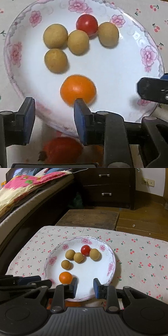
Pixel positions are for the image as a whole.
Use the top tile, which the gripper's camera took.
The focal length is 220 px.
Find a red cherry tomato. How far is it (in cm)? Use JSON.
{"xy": [86, 24], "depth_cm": 26.7}
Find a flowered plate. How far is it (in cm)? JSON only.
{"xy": [10, 57], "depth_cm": 21.8}
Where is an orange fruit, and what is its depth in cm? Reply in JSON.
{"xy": [78, 88], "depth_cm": 21.3}
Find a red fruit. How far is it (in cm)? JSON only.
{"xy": [62, 151], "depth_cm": 18.2}
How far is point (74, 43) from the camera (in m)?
0.253
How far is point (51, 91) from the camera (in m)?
0.231
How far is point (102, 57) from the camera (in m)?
0.270
